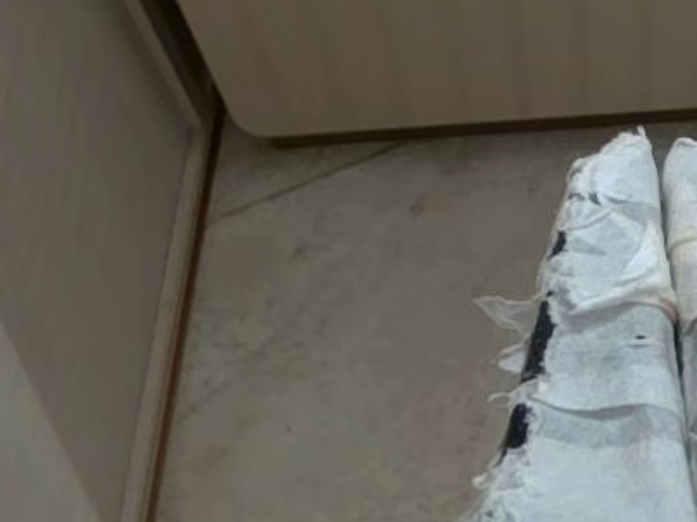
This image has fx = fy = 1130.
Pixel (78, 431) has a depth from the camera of 725 millimetres.
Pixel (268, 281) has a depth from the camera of 895 millimetres.
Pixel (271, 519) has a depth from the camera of 787 millimetres.
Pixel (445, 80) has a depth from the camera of 840 millimetres.
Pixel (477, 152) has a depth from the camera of 918 millimetres.
